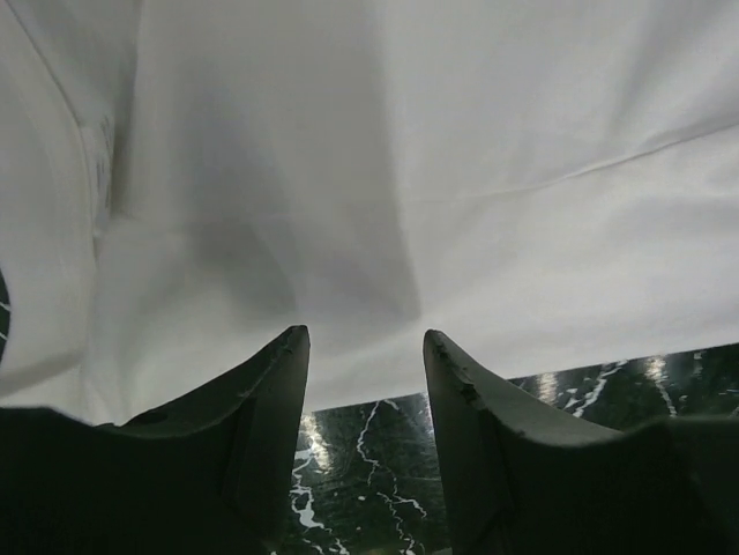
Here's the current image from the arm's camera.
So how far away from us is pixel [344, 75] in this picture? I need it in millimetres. approximately 121 millimetres
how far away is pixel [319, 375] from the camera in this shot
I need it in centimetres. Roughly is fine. approximately 18 centimetres
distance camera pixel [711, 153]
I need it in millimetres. approximately 150 millimetres
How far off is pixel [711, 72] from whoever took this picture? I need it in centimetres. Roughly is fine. approximately 13 centimetres
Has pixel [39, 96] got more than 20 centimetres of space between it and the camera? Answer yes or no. no
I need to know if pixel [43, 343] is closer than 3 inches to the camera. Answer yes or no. no
